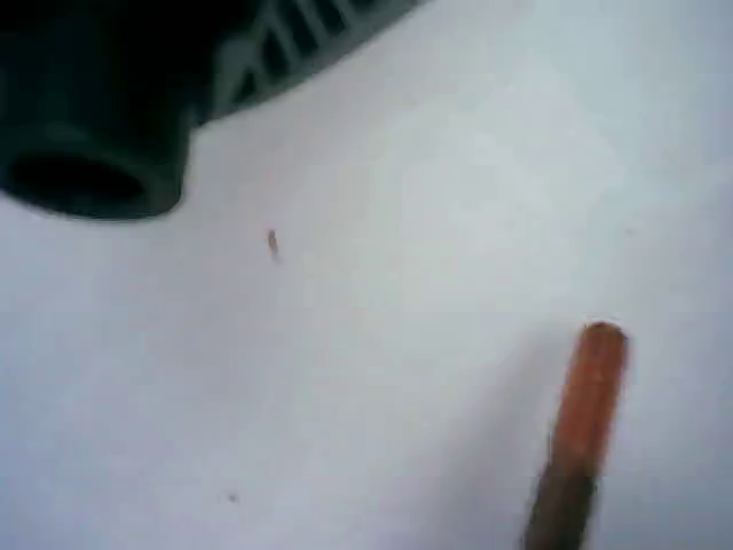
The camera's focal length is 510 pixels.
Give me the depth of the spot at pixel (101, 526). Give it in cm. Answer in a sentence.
The spot at pixel (101, 526) sits 18.2 centimetres from the camera.
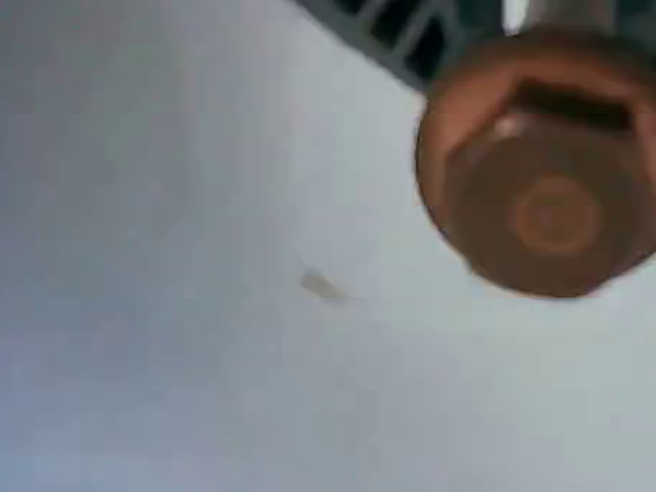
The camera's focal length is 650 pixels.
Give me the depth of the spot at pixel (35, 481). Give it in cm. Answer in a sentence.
The spot at pixel (35, 481) sits 20.4 centimetres from the camera.
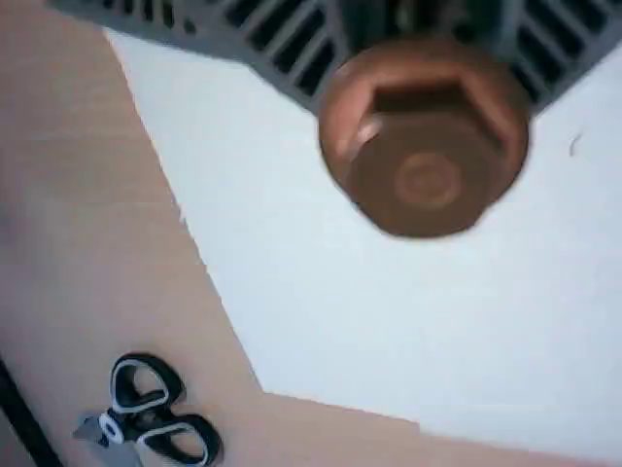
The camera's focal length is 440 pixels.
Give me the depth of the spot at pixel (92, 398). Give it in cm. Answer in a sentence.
The spot at pixel (92, 398) sits 21.0 centimetres from the camera.
